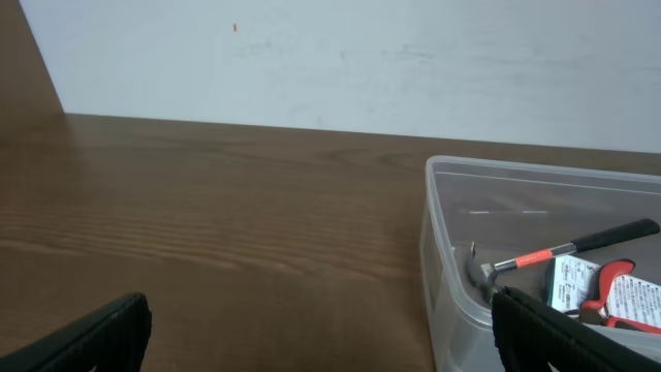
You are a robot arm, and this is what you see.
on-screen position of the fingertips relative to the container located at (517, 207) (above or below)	below
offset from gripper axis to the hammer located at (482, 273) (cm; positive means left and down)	[-14.4, 14.3]
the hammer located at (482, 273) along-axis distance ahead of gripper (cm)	18.0
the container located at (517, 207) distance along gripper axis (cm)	22.7
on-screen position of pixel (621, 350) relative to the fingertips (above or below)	below
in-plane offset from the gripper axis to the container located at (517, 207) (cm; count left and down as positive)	[-18.9, 9.7]
